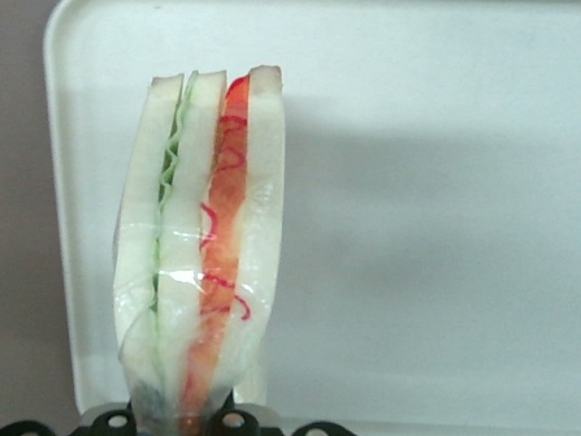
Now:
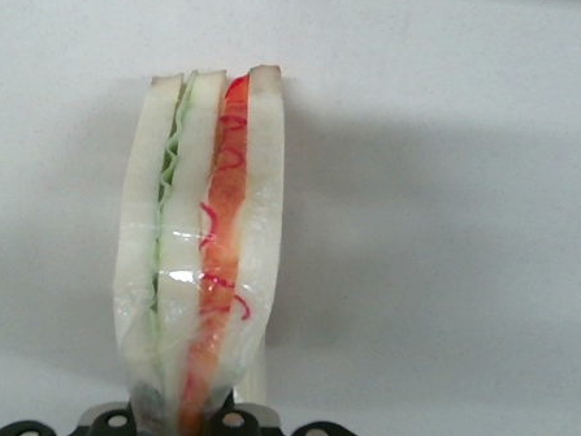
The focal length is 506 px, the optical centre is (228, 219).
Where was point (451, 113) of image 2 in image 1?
[568, 106]
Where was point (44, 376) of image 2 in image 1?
hidden
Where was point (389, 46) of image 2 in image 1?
[517, 55]
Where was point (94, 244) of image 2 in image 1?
hidden
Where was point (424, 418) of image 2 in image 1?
[544, 365]
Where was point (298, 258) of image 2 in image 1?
[439, 231]
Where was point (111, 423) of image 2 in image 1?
on the gripper
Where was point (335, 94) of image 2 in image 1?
[473, 96]
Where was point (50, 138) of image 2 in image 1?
hidden
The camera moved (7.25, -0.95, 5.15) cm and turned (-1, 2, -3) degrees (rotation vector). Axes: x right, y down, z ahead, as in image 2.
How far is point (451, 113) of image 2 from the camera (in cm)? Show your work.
Same point in image 1: (568, 106)
Lens distortion: small
Corrected for the turn = (568, 106) rotated by (1, -2, 3) degrees = (550, 117)
Parallax in x = 550 - 451 = 99 px
Pixels from centre = 550 - 228 = 322 px
Depth = (focal length · move right - pixels from centre · move ahead) / parallax = (506 · 7.25 - 322 · 5.15) / 99 = (3668.5 - 1658.3) / 99 = 2010.2 / 99 = 20.3 cm
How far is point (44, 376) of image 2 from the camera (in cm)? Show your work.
Same point in image 1: hidden, so can't triangulate
Depth ≈ 25.0 cm
